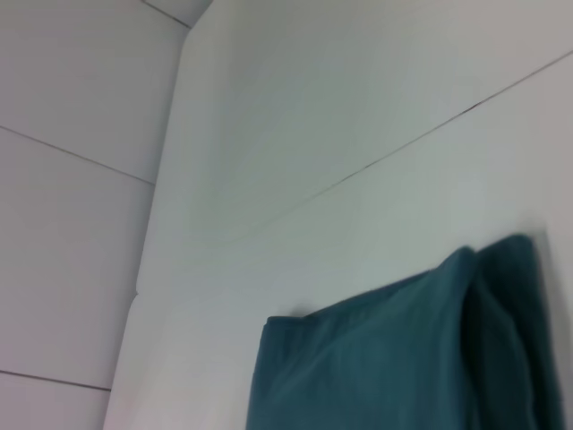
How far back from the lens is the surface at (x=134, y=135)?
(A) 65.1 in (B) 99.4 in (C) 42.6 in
(C) 42.6 in
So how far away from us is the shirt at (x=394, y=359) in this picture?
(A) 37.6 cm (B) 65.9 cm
(A) 37.6 cm
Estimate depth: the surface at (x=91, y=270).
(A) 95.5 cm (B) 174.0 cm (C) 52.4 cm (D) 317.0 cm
(A) 95.5 cm
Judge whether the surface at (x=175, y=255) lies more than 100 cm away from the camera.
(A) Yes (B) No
(B) No
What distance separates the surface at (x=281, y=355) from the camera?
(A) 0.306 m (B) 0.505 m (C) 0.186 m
(B) 0.505 m
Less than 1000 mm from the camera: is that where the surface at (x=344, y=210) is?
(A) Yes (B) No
(A) Yes
